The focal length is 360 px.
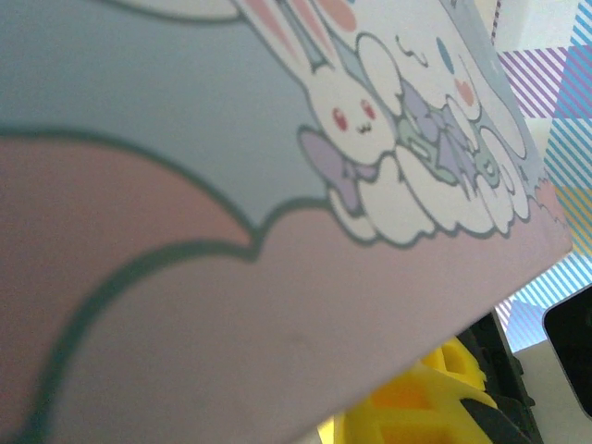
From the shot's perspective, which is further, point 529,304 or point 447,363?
point 529,304

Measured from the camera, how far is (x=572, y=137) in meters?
0.470

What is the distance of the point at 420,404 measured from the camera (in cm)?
6.1

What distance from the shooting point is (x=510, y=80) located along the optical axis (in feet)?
1.652

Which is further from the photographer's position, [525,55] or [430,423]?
[525,55]

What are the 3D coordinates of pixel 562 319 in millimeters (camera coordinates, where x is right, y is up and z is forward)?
(100, -35, 132)

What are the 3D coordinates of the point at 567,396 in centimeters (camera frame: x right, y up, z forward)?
(10.2, -6.4, 13.2)

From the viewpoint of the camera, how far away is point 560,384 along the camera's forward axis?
13.4 centimetres

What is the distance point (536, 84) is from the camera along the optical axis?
0.486 m

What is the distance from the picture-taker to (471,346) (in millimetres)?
140

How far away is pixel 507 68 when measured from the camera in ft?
1.659

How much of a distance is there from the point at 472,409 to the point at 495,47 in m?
0.591

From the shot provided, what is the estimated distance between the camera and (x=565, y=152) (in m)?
0.476

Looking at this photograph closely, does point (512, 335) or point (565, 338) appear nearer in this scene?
point (565, 338)

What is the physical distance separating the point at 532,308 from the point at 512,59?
1.172 feet

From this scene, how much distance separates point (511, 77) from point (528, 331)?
0.371m

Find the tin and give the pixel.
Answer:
(232, 232)

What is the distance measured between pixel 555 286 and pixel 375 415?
57.8 cm
